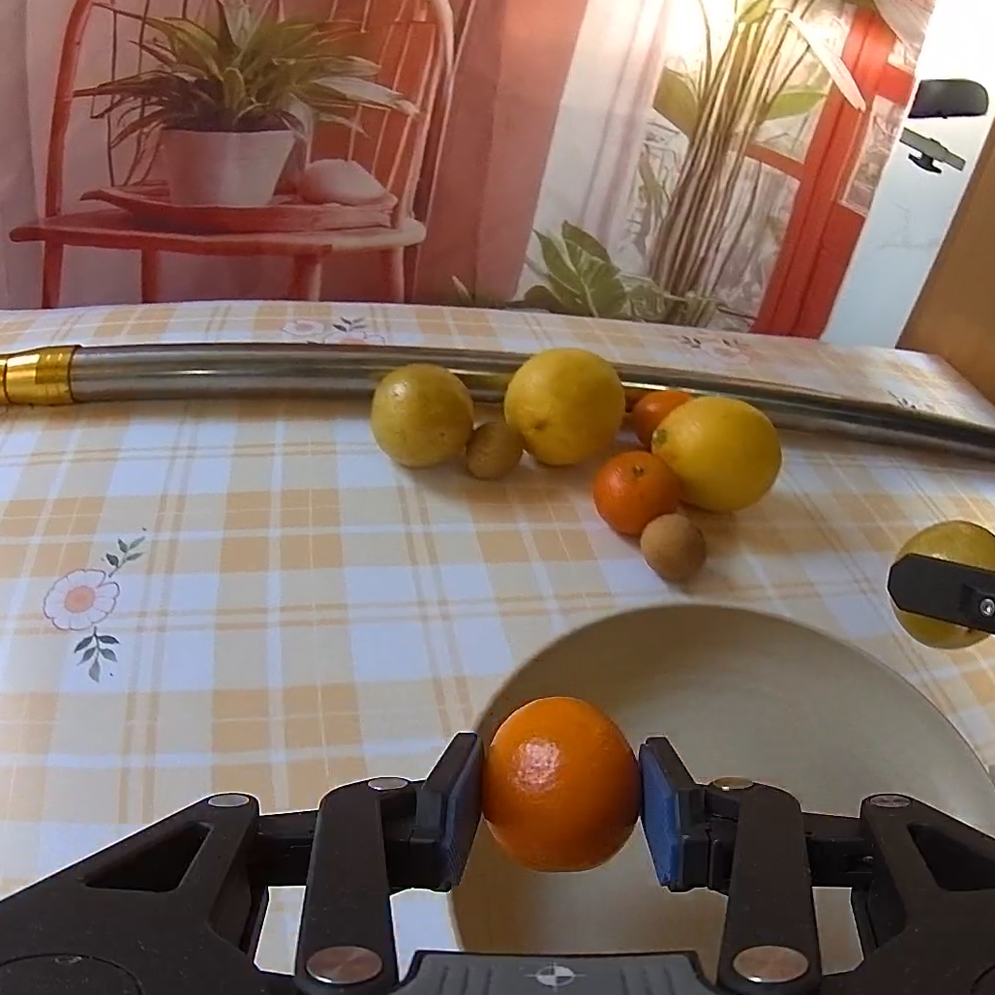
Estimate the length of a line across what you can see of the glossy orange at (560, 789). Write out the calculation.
True size ~ 3.5 cm
Endpoints: (560, 697), (560, 872)
Size in the image = 872 - 697 = 175 px
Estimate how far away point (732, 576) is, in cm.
31.9
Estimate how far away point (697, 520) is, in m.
0.34
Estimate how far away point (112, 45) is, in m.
0.45
